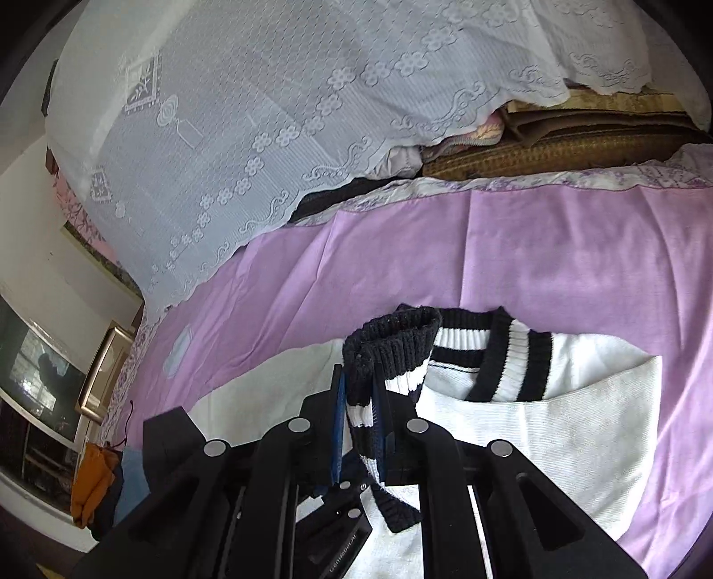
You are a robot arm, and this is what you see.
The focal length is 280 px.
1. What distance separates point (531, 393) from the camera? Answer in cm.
Close to 19.1 centimeters.
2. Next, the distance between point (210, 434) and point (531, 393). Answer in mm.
Roughly 420 millimeters in a straight line.
